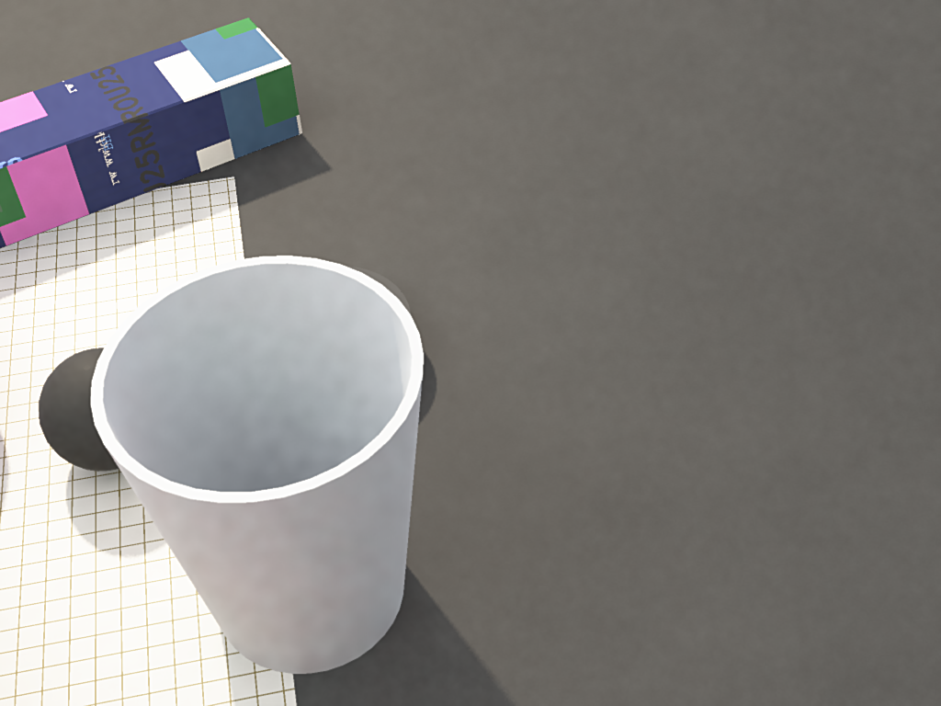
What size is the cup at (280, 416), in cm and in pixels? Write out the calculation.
Physical span: about 12.2 cm
Edge pixels: (191, 275), (400, 606)
Apparent span = sqrt((400 - 191)^2 + (606 - 275)^2) = 391 px
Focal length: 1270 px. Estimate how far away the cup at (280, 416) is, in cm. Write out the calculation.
Distance = focal length * physical span / apparent span = 1270 * 12.2 / 391 = 39.6 cm
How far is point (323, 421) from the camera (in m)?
0.399
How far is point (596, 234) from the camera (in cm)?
52.4
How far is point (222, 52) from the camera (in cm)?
55.5
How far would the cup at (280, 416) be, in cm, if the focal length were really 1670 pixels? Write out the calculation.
Distance = focal length * physical span / apparent span = 1670 * 12.2 / 391 = 52.1 cm
